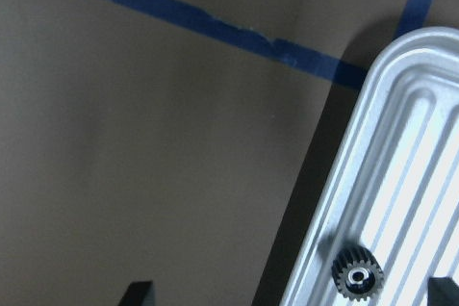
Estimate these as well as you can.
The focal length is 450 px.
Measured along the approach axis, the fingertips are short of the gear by 0.038 metres.
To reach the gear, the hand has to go right.
